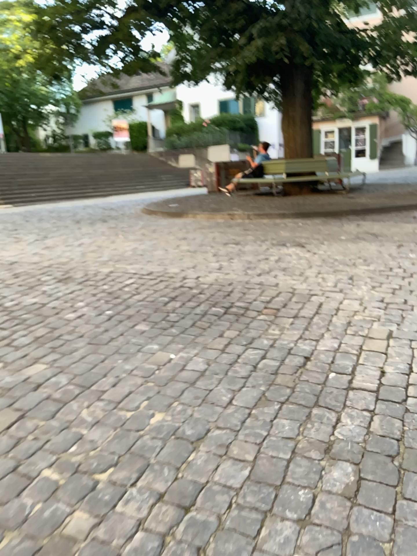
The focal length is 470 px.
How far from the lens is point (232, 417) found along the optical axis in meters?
2.10

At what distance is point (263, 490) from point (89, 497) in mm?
619

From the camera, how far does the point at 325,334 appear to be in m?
2.92

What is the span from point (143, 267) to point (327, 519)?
3207 millimetres

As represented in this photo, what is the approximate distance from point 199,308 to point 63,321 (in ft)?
3.25

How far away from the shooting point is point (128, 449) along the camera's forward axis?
6.23ft

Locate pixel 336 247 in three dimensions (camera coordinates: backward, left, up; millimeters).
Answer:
(-4656, -1291, 243)

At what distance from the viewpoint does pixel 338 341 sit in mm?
2824

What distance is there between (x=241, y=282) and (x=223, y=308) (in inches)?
22.6

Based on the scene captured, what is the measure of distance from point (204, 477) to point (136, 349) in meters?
1.20

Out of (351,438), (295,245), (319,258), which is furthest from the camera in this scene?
(295,245)

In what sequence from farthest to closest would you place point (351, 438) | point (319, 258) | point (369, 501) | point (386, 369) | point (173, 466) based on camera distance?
point (319, 258) → point (386, 369) → point (351, 438) → point (173, 466) → point (369, 501)

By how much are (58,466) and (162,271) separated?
2614 millimetres

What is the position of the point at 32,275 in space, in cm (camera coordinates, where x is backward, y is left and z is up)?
(-459, 173, -4)

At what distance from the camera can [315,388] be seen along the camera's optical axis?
91.3 inches

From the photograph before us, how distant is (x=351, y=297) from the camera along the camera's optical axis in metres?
3.56

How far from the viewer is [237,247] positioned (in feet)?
16.1

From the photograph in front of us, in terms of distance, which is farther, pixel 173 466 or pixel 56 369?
pixel 56 369

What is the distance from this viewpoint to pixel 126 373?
253 cm

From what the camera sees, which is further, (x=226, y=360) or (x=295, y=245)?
(x=295, y=245)

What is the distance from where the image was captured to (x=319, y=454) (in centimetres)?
185

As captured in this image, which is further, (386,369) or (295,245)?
(295,245)

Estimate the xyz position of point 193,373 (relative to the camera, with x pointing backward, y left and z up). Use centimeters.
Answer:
(-250, 8, -55)
